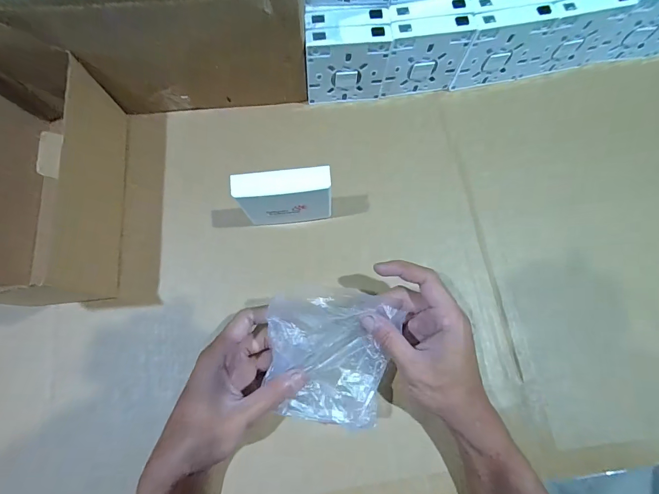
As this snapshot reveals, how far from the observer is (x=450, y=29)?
1.111ft

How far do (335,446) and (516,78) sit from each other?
1.531 feet

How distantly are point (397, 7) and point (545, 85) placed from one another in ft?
0.688

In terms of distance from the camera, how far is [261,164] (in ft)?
1.276

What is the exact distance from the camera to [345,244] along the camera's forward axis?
0.393 meters

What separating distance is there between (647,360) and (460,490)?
0.226 metres

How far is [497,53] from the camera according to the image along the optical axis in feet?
1.220

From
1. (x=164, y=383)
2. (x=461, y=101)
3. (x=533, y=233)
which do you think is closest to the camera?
(x=164, y=383)

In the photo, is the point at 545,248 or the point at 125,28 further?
the point at 545,248

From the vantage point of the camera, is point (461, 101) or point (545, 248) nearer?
point (545, 248)

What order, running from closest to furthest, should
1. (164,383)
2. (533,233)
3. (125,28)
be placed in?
(125,28) → (164,383) → (533,233)

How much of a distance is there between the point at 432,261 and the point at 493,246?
6.9 cm

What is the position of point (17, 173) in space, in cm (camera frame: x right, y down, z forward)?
(-29.8, -7.1, 32.5)

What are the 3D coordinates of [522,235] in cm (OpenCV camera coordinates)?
(21.2, -1.3, 37.3)

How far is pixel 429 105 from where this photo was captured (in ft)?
1.352

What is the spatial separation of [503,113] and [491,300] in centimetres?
22.4

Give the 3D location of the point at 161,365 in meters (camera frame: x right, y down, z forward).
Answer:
(-0.167, 0.118, 0.339)

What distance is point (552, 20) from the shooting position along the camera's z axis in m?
0.345

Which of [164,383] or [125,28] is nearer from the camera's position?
[125,28]

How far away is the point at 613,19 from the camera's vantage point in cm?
36.2

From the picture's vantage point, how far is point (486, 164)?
1.289 ft

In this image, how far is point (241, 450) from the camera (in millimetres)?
313

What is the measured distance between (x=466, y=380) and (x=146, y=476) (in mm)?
257
